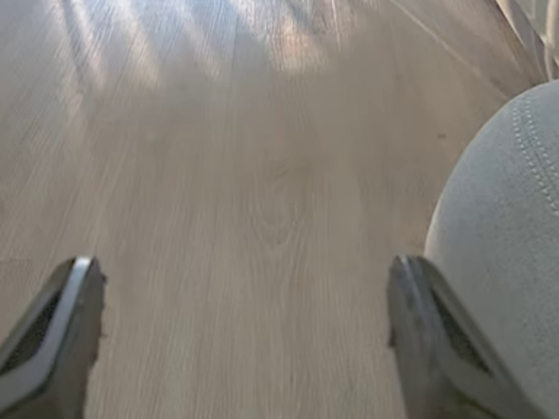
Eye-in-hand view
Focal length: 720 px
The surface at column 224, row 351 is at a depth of 689 mm.
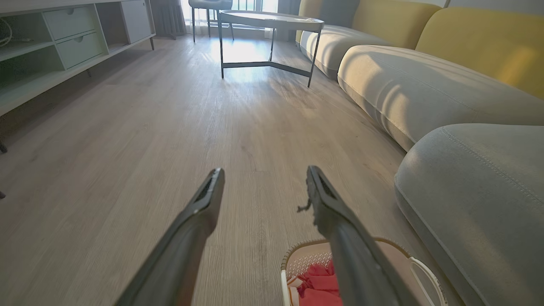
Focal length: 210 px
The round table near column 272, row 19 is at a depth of 1433 mm.
